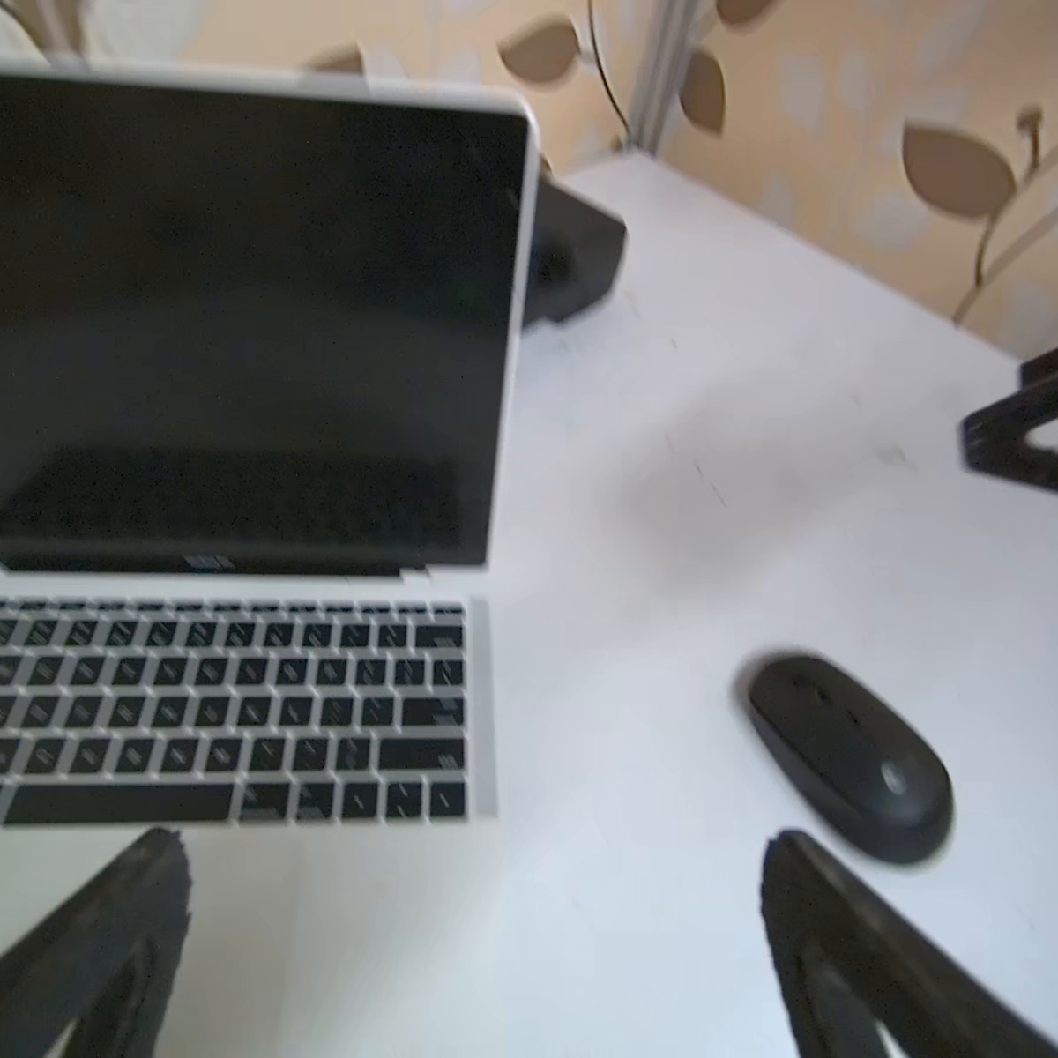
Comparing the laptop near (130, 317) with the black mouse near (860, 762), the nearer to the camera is the laptop.
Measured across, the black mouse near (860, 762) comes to 0.056 meters.
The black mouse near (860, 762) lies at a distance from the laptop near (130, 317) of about 0.345 meters.
